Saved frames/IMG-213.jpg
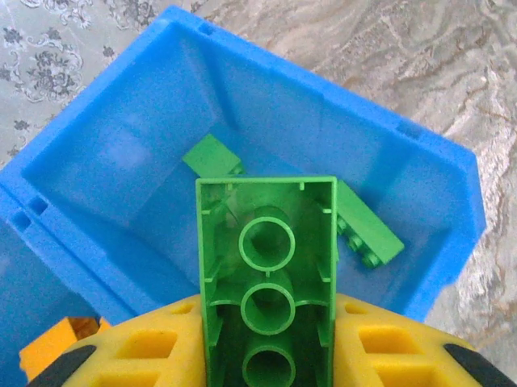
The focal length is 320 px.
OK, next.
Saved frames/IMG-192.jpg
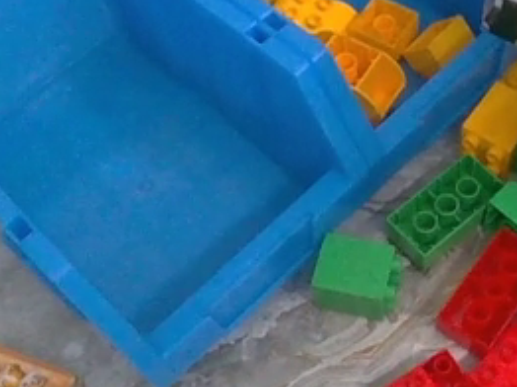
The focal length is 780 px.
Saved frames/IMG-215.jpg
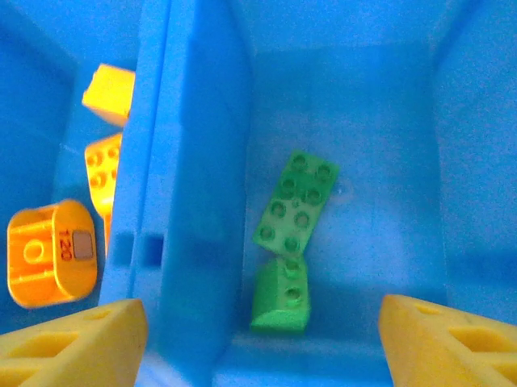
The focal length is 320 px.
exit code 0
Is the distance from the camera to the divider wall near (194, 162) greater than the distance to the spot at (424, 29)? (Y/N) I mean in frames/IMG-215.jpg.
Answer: N
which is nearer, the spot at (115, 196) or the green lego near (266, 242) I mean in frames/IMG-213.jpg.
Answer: green lego near (266, 242)
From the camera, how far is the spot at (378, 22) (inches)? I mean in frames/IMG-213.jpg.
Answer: 12.8
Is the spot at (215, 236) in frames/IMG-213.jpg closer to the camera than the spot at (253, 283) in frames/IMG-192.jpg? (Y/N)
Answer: Y
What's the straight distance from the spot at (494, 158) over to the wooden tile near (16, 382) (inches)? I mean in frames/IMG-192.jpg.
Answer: 11.3
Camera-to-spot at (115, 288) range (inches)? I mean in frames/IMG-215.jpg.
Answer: 4.0
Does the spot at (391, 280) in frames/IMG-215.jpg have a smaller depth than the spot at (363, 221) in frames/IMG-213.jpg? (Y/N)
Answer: Y
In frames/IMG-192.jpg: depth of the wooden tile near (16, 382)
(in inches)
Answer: 16.4
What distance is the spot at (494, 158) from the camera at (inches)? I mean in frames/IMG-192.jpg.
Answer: 16.9
